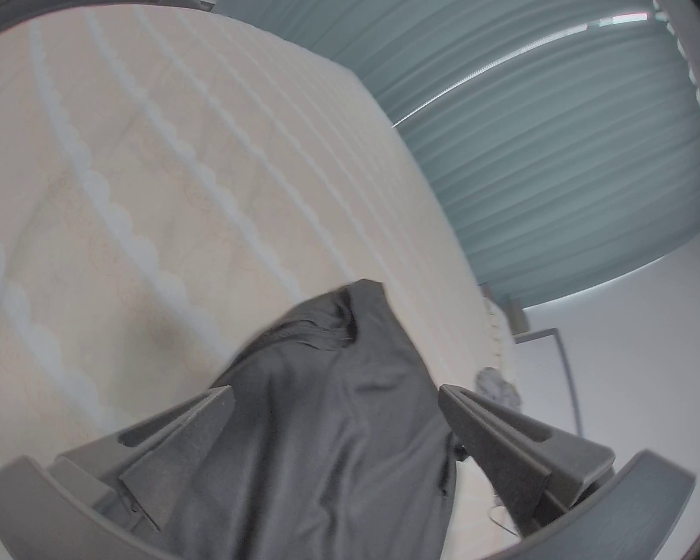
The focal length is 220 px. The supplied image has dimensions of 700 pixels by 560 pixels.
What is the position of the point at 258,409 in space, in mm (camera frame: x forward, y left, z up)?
(124, 58, -83)

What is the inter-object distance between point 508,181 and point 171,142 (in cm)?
156.6

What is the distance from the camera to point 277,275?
6.98 inches

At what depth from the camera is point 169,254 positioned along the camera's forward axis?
0.113 m

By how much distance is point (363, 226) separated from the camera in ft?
1.050

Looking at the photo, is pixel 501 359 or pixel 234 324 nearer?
pixel 234 324

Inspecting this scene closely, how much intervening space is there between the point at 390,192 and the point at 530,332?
1.647m

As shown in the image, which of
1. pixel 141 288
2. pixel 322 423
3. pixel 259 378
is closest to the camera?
pixel 141 288

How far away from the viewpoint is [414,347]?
1.031 feet

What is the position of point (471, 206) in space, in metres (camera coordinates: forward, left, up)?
(1.305, -0.784, 0.467)

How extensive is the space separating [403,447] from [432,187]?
1421mm

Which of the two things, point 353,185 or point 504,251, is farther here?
point 504,251

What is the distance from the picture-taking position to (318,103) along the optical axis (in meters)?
0.362

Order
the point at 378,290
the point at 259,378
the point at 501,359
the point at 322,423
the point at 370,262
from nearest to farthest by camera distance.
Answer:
the point at 259,378 < the point at 322,423 < the point at 378,290 < the point at 370,262 < the point at 501,359

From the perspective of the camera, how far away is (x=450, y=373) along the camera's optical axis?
43.4 cm

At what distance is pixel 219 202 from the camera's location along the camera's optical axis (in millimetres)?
151

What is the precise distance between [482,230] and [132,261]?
65.62 inches

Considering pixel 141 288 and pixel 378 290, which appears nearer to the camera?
pixel 141 288

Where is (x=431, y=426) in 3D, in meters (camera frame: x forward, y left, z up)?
(0.293, -0.126, -0.220)

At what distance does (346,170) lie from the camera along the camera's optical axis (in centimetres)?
34.3

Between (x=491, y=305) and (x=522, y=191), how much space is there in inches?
29.15

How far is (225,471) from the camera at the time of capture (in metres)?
0.093
